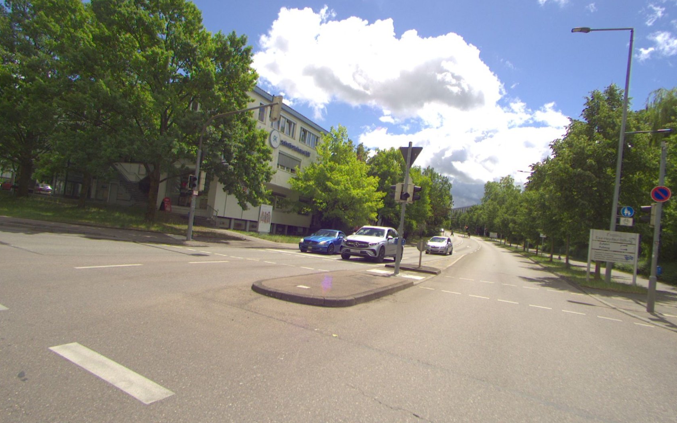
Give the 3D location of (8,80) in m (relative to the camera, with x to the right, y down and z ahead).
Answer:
(-17.14, -6.55, 20.64)

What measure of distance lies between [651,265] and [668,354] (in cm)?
2315

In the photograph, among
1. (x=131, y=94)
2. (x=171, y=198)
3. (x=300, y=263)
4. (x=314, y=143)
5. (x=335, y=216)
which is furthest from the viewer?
(x=314, y=143)

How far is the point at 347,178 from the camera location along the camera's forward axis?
33.4 metres

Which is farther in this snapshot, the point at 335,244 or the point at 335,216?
the point at 335,216

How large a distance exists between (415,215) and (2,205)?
40596mm

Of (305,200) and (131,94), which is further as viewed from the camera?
(305,200)

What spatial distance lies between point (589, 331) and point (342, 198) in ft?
87.7

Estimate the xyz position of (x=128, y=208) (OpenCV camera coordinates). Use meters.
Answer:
(-14.59, -0.21, 27.40)

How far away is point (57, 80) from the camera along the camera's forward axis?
24717 mm

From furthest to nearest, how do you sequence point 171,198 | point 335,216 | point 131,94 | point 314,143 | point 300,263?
point 314,143, point 335,216, point 171,198, point 131,94, point 300,263

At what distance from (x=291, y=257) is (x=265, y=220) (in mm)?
11722

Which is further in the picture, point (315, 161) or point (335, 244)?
point (315, 161)

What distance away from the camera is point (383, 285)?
926 centimetres

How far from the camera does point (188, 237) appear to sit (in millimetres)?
17381

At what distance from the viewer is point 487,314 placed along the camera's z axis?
26.0 ft

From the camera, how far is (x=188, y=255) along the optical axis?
12.6m

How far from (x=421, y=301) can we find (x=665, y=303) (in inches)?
375

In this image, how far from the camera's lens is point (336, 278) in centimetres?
933

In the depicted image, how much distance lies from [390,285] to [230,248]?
10.3 meters

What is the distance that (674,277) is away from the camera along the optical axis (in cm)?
2045

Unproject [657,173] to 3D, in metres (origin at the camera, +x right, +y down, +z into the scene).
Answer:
(13.73, -1.58, 17.12)

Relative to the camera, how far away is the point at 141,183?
3773cm
